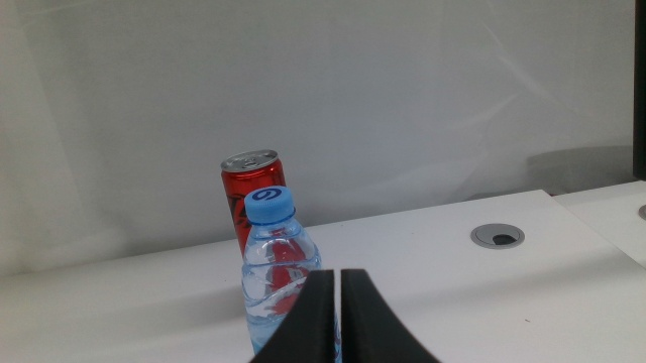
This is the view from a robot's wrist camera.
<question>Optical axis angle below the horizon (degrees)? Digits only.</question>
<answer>21</answer>
